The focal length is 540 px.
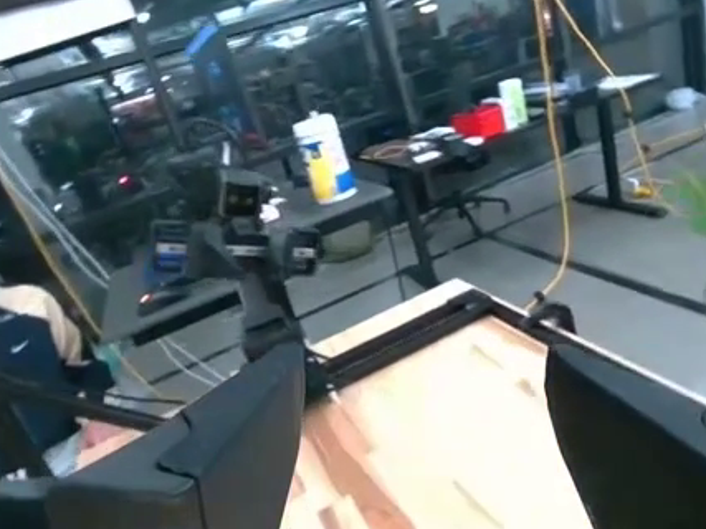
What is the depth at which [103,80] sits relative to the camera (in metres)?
3.57

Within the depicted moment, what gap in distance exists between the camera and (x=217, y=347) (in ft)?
10.96

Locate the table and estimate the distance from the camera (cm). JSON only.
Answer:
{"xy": [414, 453], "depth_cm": 68.2}

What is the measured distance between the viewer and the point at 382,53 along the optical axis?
405.1 cm

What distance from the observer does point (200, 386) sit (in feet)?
9.70

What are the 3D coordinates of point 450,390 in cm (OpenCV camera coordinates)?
(14.5, 18.8, 78.4)

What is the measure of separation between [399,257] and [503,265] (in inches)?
31.28

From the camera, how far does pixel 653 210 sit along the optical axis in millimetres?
3221

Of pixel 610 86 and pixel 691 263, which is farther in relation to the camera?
pixel 610 86

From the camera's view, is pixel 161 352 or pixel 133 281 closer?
pixel 133 281

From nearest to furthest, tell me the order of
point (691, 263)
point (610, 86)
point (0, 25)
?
point (691, 263) → point (610, 86) → point (0, 25)

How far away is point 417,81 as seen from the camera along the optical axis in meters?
4.13

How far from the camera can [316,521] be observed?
0.63m

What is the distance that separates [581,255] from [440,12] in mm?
2233

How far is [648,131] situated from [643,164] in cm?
100.0

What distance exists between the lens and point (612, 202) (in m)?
3.50

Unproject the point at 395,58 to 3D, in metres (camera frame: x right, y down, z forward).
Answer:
(0.330, -1.554, 4.047)

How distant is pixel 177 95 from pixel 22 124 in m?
0.97
